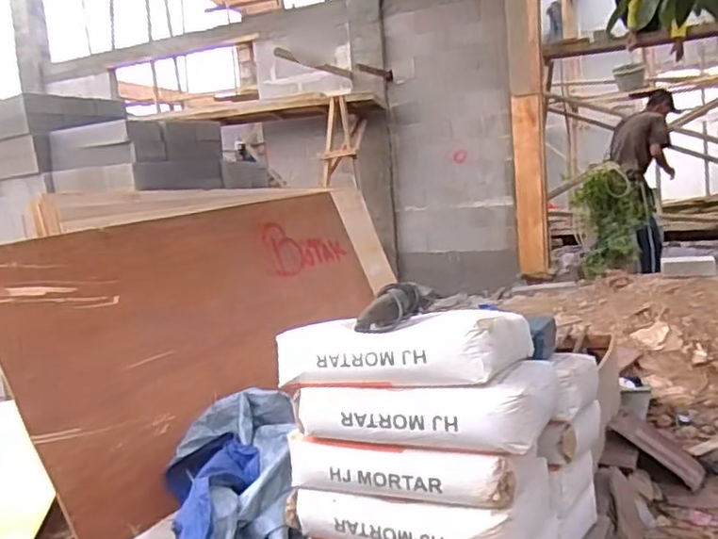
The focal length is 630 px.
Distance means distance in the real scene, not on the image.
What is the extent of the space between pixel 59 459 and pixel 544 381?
5.200 feet

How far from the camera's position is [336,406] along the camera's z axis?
1.378 meters

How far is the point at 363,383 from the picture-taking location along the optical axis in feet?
4.402

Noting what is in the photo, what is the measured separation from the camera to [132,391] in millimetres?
2316

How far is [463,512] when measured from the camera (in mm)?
1267

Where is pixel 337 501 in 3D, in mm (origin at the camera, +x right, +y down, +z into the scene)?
(-47, 514, 1405)

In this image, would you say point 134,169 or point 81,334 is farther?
point 134,169

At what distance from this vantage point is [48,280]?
214.1 cm

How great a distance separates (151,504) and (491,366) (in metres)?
1.539

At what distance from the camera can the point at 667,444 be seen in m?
2.199

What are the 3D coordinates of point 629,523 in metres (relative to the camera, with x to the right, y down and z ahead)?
(0.777, 0.728, 1.820)

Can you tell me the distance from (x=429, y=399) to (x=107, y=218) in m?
1.611

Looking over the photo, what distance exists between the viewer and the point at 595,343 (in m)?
2.543

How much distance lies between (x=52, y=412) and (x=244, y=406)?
626 mm

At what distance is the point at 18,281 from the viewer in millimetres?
2067

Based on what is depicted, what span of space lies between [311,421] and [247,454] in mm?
686

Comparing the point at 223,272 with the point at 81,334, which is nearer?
the point at 81,334

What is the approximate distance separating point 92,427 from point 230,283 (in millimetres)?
868

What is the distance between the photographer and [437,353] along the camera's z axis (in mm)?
1263

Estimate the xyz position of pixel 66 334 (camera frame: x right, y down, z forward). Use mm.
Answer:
(-999, 224, 2168)

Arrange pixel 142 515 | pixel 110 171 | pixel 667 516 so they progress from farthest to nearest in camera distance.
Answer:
pixel 110 171
pixel 142 515
pixel 667 516

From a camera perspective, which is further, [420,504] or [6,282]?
[6,282]

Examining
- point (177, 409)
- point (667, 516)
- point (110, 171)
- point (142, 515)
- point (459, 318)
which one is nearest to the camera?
point (459, 318)
